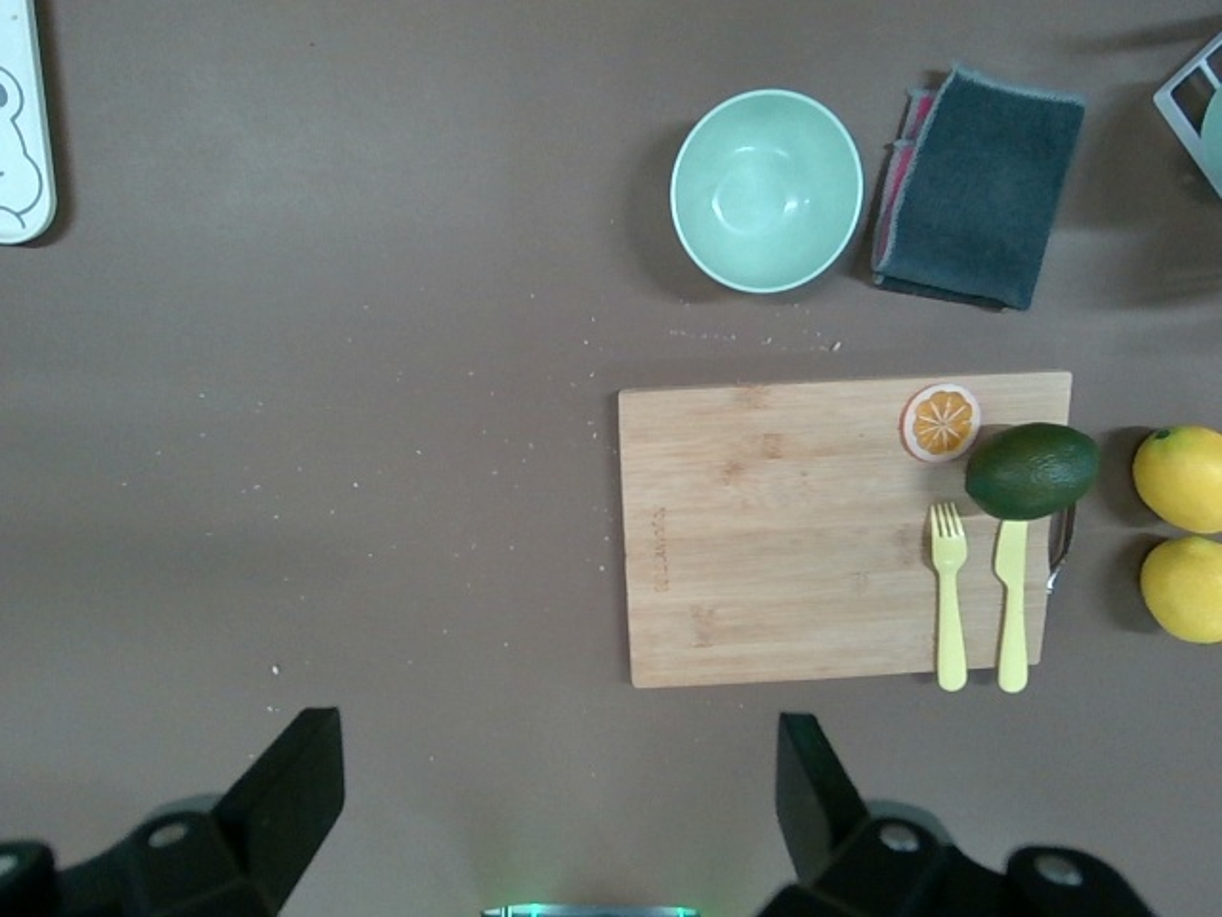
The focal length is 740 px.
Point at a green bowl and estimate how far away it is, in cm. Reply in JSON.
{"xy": [766, 182], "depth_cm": 49.5}
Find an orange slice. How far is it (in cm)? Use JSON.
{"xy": [940, 425], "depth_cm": 53.4}
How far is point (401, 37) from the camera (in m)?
0.481
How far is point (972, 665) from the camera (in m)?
0.588
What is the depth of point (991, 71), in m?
0.493
